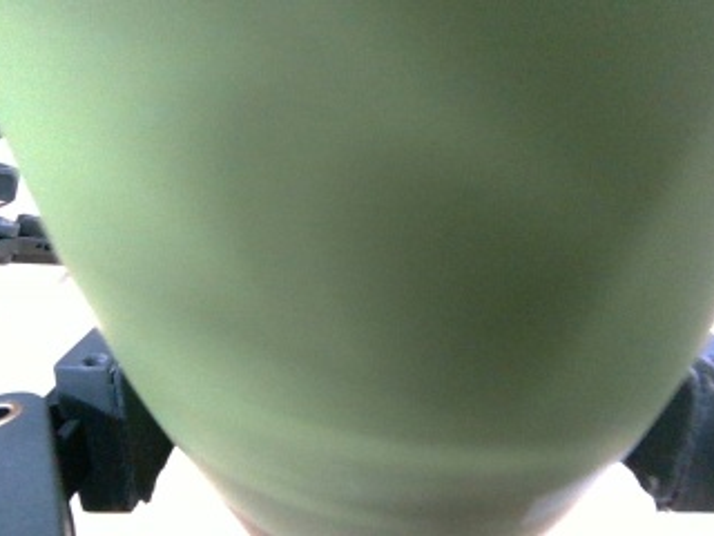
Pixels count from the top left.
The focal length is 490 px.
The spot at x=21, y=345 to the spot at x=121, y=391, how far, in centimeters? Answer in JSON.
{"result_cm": 20.0}
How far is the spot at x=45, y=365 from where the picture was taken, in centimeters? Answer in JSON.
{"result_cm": 21.4}
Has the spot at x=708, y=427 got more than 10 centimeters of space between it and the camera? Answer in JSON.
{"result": false}
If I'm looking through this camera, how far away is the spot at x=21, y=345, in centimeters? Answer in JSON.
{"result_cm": 22.4}
